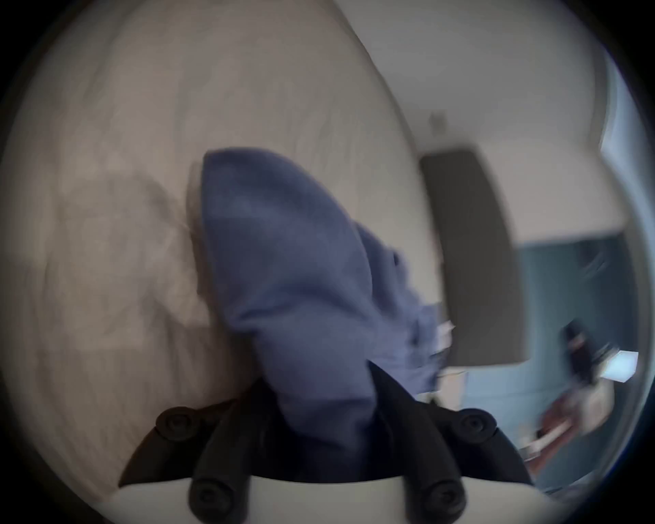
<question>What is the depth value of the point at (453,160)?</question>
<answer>About 1092 millimeters</answer>
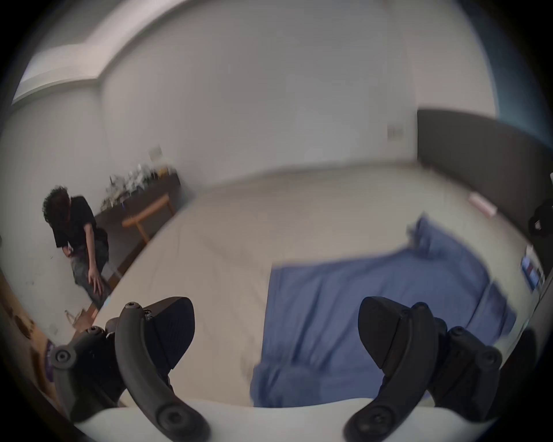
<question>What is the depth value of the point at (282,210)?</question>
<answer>About 777 millimeters</answer>
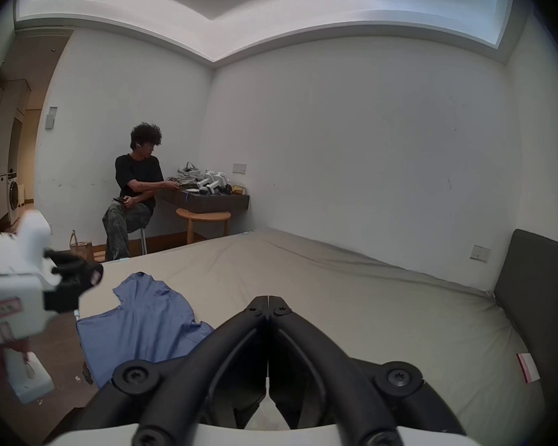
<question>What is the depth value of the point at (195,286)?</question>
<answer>About 687 millimeters</answer>
